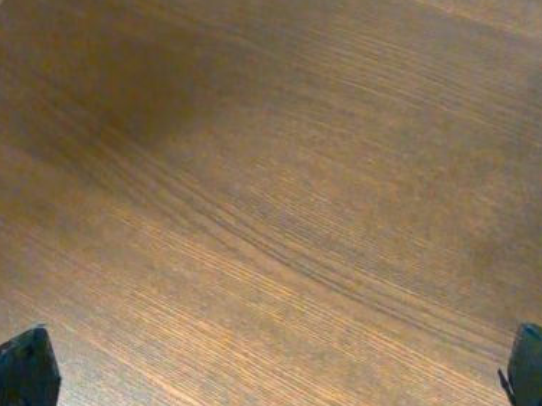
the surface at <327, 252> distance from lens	34 cm
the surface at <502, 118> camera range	36 cm
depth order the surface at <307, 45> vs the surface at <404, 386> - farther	the surface at <307, 45>
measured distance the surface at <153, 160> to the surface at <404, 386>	26 cm
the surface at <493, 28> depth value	40 cm
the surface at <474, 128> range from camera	36 cm
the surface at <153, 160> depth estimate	39 cm
